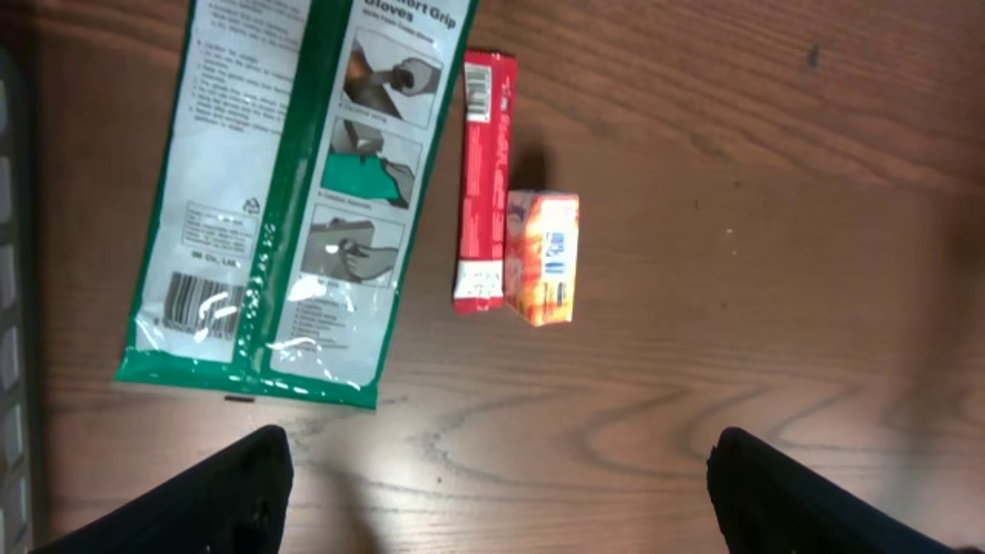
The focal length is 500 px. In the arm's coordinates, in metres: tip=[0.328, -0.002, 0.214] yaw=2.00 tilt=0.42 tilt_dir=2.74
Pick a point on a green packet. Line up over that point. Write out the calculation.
Green packet: pixel (293, 168)
Where the gripper would land: (381, 274)
Gap right in the image ≈ -0.045 m
Gap up in the image ≈ 0.059 m
Image right, in the arm's axes = (cos(yaw), sin(yaw)) = (cos(2.00), sin(2.00)) = (-0.416, 0.909)
Image up, in the arm's axes = (-sin(yaw), cos(yaw)) = (-0.909, -0.416)
Move = gap right × image right + gap up × image up = -0.045 × (-0.416, 0.909) + 0.059 × (-0.909, -0.416) = (-0.035, -0.065) m
Target = tip + move = (0.328, -0.002) + (-0.035, -0.065) = (0.293, -0.067) m
Length of the move = √((-0.035)² + (-0.065)²) = 0.074 m
Lined up already (within 0.02 m)? 0.074 ≥ 0.02, so no
